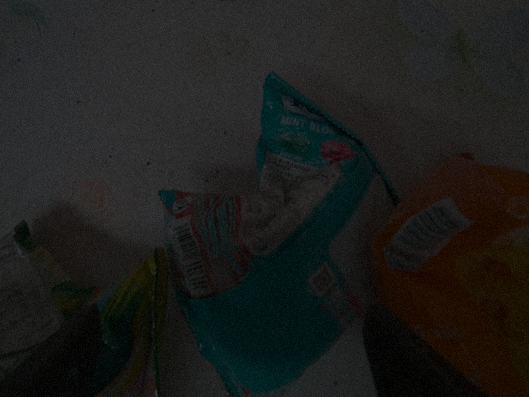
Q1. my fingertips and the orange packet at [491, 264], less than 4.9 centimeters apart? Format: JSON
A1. {"answer": false}

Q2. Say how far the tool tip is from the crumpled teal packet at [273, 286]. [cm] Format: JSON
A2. {"answer_cm": 3.7}

